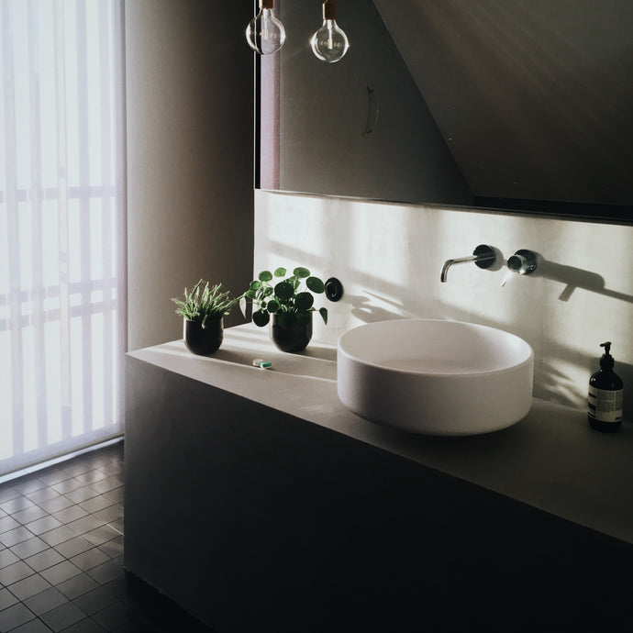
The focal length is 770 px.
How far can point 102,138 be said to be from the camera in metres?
3.23

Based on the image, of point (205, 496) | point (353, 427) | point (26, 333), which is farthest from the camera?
point (26, 333)

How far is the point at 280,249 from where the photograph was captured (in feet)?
8.87

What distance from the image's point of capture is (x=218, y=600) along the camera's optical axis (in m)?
2.26

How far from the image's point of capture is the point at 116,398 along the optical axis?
352 centimetres

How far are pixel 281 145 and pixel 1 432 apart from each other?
1628 millimetres

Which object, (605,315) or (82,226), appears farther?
(82,226)

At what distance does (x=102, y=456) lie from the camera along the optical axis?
11.1ft

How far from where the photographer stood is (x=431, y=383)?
5.33ft

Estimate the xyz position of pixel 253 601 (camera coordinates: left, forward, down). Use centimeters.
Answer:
(17, 214, 79)

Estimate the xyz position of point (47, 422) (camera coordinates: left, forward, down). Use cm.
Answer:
(113, 324, 45)

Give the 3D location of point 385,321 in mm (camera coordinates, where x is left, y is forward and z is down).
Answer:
(-191, 2127, 14)

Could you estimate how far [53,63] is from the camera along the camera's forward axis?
3.00 meters

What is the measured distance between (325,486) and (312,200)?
1056mm

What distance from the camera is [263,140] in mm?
2650

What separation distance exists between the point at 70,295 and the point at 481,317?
1854 mm

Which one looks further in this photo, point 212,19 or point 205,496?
point 212,19

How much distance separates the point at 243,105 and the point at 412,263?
1.68 m

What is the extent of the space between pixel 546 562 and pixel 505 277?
0.82 meters

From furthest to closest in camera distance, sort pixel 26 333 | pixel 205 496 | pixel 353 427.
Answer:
pixel 26 333 > pixel 205 496 > pixel 353 427

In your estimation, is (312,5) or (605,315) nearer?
(605,315)

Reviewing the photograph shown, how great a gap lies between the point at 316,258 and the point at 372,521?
3.47 ft

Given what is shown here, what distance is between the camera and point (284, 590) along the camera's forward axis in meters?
2.04
